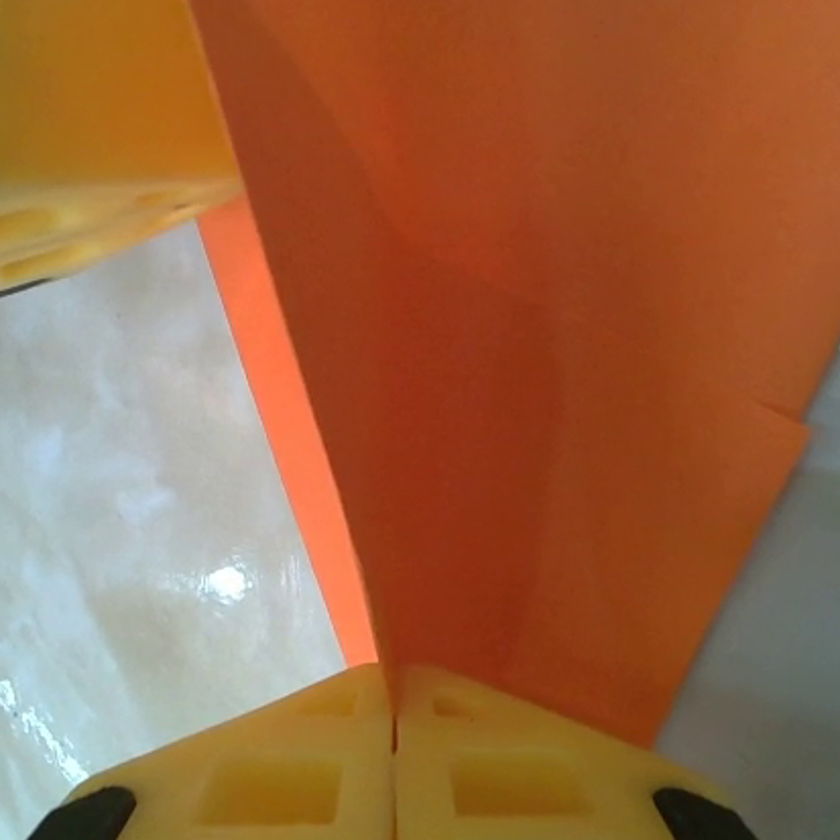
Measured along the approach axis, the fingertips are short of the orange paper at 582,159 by 1.9 cm.
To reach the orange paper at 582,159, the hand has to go right.
